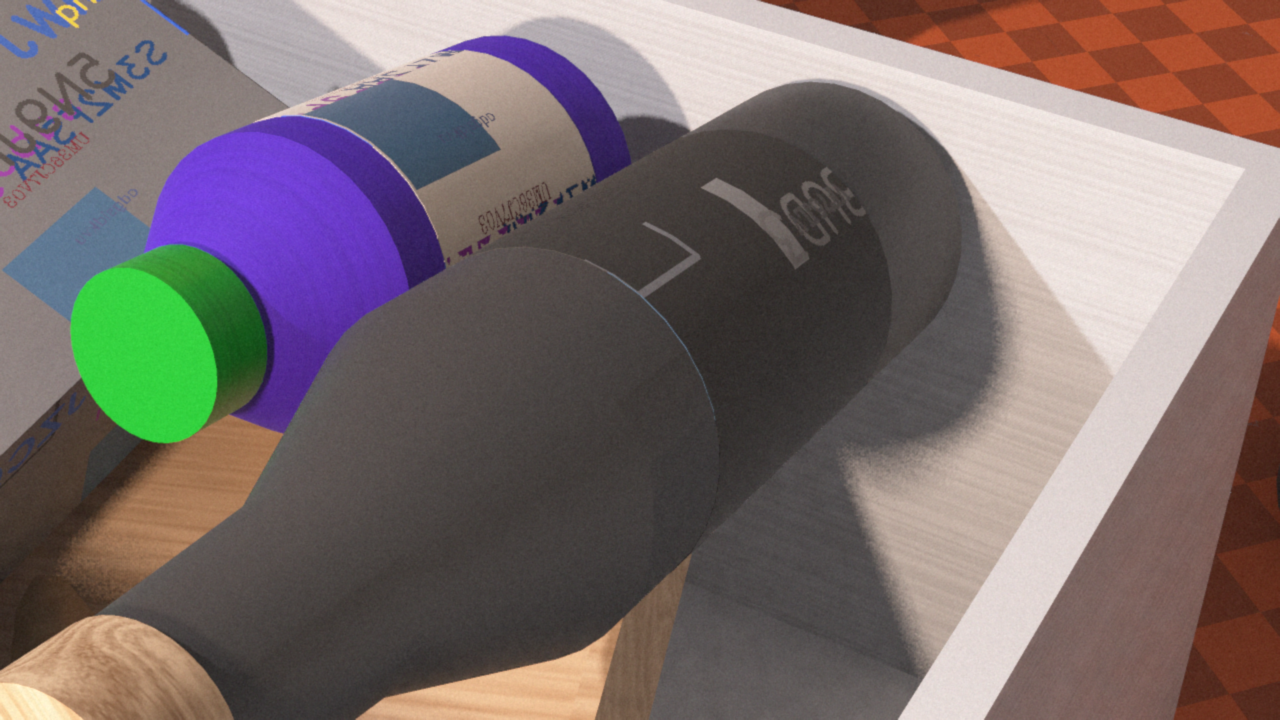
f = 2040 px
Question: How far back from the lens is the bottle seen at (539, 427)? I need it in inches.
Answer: 11.1 in

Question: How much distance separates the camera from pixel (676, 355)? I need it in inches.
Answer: 12.0 in

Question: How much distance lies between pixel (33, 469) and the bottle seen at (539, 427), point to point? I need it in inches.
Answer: 6.2 in

